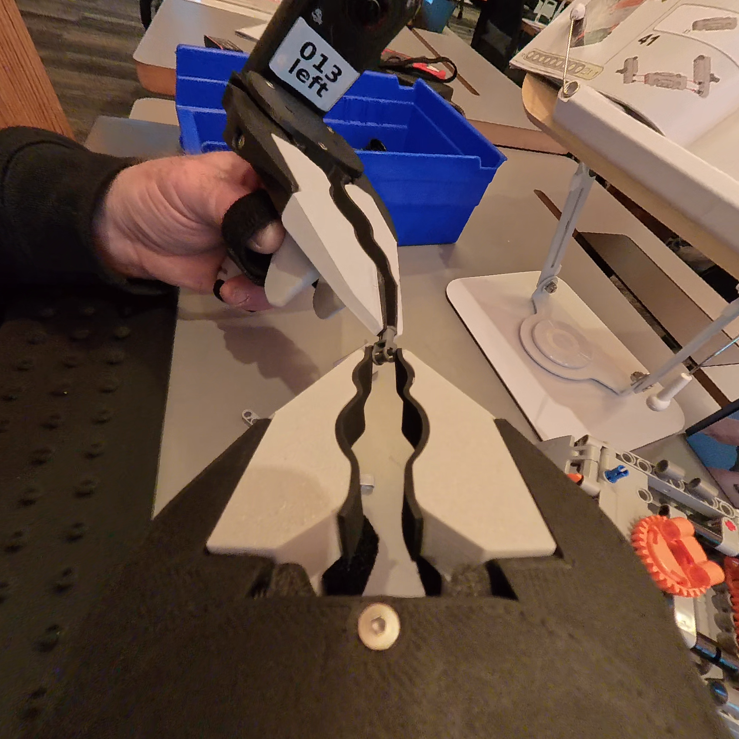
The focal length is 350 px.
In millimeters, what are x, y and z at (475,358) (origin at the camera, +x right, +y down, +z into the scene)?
(100, -9, 322)

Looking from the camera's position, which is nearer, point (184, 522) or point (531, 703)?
point (531, 703)

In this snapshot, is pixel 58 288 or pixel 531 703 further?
pixel 58 288

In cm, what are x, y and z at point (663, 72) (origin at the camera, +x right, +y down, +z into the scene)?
(17.4, -17.4, 20.7)

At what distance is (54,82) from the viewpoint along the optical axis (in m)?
2.15

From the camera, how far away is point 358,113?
46.7 cm

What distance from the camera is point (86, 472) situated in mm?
193

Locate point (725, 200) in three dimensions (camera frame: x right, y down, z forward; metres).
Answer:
(0.180, -0.084, 0.173)

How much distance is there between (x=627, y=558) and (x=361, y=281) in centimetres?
12.0

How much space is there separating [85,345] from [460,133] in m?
0.42

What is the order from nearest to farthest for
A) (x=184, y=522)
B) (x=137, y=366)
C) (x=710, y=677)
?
(x=184, y=522) < (x=710, y=677) < (x=137, y=366)

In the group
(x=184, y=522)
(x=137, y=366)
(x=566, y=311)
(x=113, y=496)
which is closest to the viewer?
(x=184, y=522)

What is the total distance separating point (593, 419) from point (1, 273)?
1.481ft

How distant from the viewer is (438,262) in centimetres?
40.7

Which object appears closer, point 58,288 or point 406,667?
point 406,667

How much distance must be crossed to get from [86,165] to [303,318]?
0.16 m

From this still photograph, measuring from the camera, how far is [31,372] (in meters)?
0.22

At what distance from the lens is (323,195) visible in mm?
157

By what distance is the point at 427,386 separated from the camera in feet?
0.35

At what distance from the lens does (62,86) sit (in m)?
2.14

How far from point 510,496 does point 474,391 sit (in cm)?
23.5

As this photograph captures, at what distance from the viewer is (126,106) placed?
2142 millimetres

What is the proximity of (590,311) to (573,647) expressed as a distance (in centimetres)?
42.7
